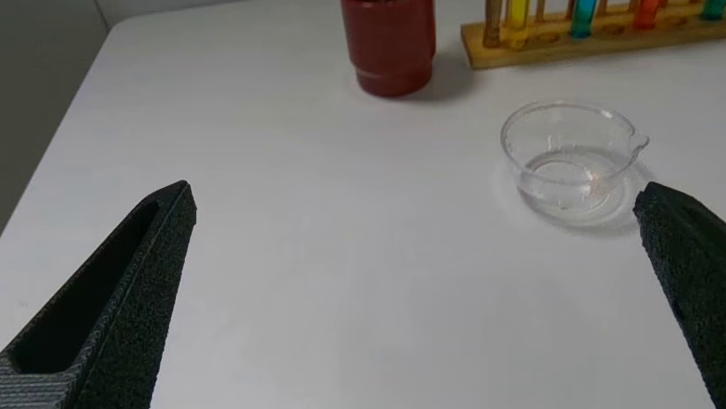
From the camera's viewpoint, the closer of the surface at (525,165) and the surface at (323,34) is the surface at (525,165).
Relative to the camera, the surface at (34,383) sits at a depth of 74 mm.
The surface at (552,289) lies at roughly 337 mm from the camera.
The estimated distance from the surface at (525,165) to the surface at (323,34) is 289 mm.
When the surface at (701,80) and the surface at (341,229) are compared by camera distance, the farther is the surface at (701,80).
